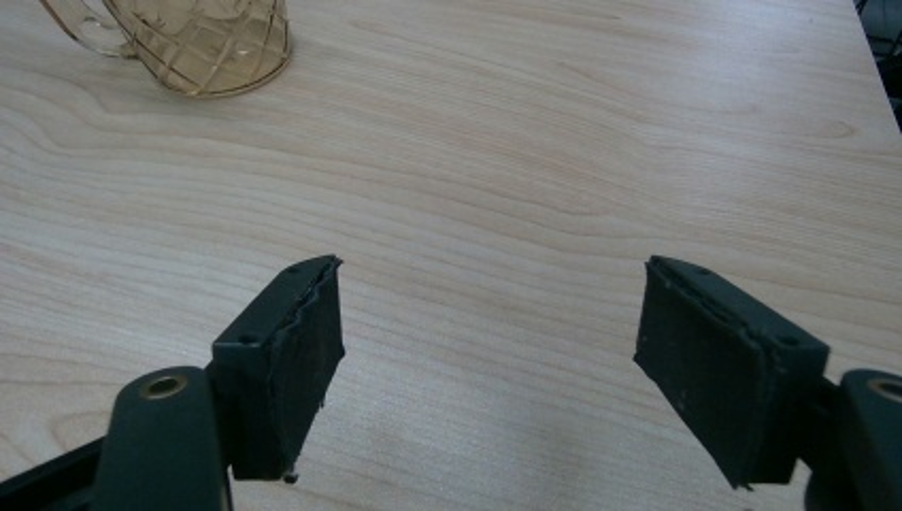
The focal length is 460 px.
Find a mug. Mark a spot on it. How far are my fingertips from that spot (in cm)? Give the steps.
Where the fingertips would meet: pixel (486, 282), depth: about 11.2 cm
Mug: pixel (211, 45), depth: about 19.9 cm
Forward = object depth - fingertip depth = 19.9 - 11.2 = 8.7 cm
Right of the fingertips: about -11.2 cm
Down from the fingertips: about -9.7 cm
Straight-line distance = sqrt(forward^2 + right^2 + down^2) = sqrt(8.7^2 + (-11.2)^2 + (-9.7)^2) = 17.2 cm
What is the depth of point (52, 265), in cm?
16.0
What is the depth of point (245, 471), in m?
0.069
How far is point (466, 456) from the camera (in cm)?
12.8
